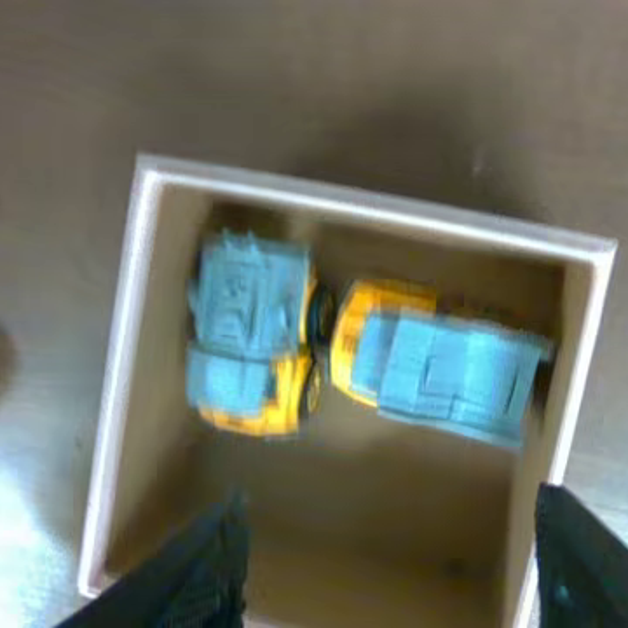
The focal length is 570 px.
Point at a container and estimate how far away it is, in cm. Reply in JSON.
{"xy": [393, 503], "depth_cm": 32.6}
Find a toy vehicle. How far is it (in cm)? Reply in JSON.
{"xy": [262, 306], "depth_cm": 26.0}
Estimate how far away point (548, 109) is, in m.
0.306
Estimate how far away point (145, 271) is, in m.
0.242
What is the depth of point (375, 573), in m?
0.318
